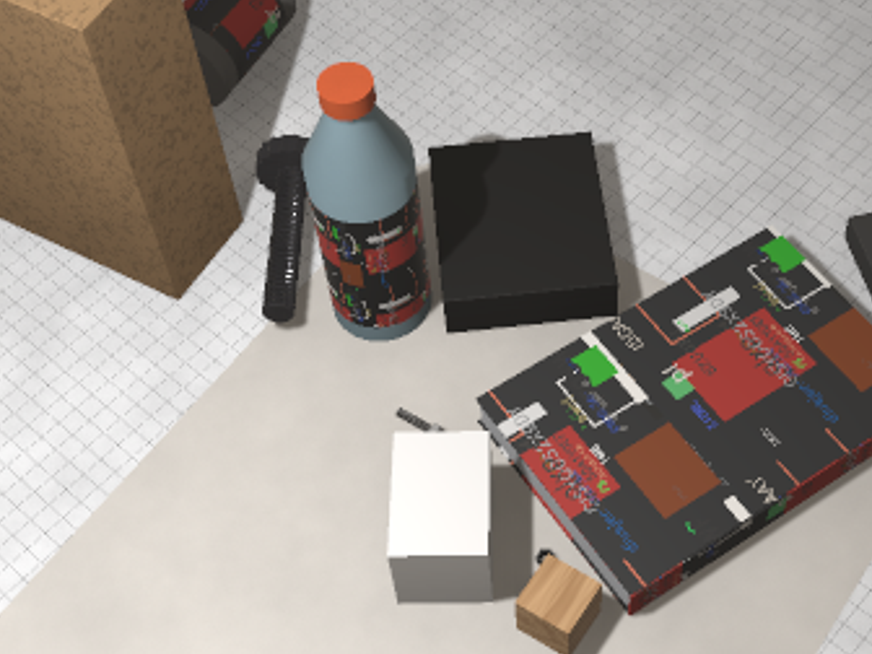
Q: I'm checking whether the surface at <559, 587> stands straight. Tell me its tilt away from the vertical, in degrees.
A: 90°.
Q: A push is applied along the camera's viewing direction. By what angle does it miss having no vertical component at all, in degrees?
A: 55°.
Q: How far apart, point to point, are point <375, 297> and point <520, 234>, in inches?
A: 4.0 in.
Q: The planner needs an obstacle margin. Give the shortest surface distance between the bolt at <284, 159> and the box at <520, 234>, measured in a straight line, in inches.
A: 2.5 in.
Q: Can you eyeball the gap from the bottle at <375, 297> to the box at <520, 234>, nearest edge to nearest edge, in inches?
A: 0.3 in.
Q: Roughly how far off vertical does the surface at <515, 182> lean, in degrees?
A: 90°.
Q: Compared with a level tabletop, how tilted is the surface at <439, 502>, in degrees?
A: 0°.
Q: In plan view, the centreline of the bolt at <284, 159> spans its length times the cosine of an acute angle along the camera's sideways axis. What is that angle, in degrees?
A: 88°.
